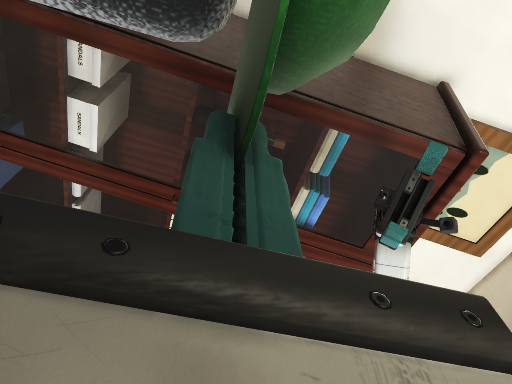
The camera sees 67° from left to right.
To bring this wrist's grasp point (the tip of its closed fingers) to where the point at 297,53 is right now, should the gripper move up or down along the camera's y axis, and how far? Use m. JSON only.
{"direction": "up", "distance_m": 0.032}

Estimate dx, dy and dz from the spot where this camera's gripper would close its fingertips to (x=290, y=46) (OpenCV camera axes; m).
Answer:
(0.025, -0.033, -0.028)

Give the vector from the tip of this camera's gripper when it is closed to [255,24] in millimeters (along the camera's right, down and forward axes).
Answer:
(11, -57, 7)

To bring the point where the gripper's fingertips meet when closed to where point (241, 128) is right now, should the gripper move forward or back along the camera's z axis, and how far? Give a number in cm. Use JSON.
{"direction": "back", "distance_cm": 4.4}

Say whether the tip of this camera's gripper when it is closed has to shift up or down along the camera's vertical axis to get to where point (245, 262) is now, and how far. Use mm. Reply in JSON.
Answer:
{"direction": "down", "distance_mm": 38}

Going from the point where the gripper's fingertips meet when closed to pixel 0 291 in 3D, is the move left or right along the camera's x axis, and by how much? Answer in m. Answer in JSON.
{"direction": "left", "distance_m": 0.023}

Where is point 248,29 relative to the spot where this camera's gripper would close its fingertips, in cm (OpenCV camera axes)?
(0.7, -7.3, 5.1)

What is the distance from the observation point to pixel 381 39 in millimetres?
1396

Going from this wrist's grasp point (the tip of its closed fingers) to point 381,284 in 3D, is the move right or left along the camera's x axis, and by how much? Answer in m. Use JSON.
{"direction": "right", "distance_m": 0.037}

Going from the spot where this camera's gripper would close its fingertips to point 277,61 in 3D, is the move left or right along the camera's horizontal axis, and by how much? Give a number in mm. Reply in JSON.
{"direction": "right", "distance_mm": 20}

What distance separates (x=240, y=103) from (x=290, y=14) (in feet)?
0.14

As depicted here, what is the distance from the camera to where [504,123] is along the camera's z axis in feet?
4.98

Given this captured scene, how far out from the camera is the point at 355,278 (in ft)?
0.26

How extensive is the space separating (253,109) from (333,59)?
0.08m

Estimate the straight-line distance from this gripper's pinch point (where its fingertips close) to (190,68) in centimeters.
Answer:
95.0

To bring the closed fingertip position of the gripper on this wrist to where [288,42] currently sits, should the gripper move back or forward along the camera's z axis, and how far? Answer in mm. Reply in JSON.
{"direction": "back", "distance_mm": 29}

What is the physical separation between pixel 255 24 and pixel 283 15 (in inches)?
3.02

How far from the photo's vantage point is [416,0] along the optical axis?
1.30 m

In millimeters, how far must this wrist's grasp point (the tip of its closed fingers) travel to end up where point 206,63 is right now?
942

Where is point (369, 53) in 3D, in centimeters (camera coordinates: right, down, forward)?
(41.7, -50.9, 143.2)
